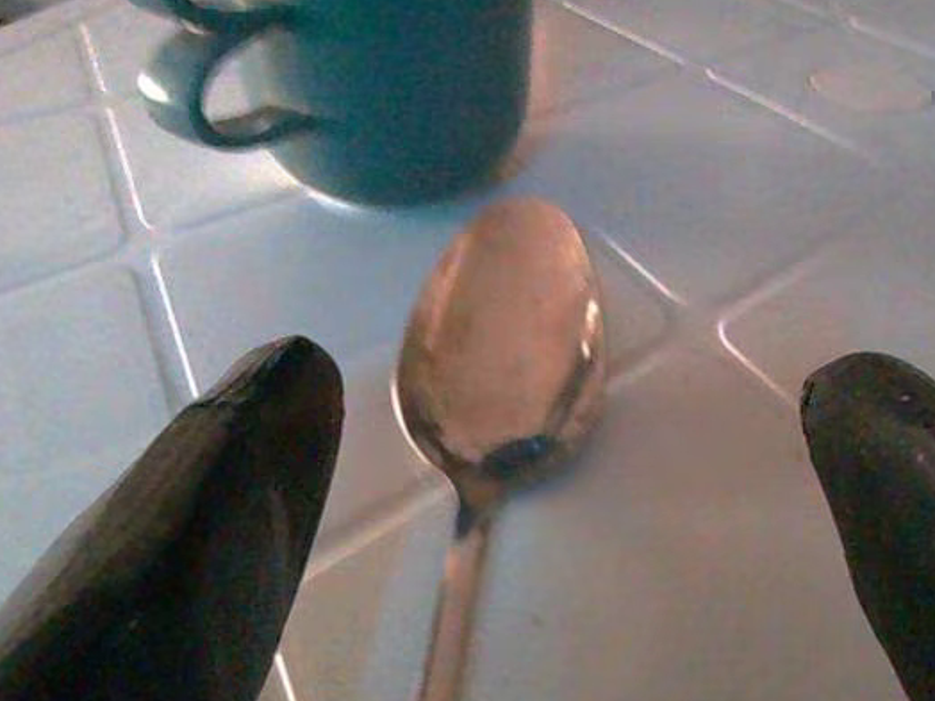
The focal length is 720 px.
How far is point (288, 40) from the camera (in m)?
0.146
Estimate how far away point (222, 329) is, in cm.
14.5
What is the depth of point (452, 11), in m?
0.149
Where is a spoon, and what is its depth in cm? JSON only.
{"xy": [502, 339], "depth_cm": 13.7}
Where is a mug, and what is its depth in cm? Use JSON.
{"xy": [395, 45], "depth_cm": 14.9}
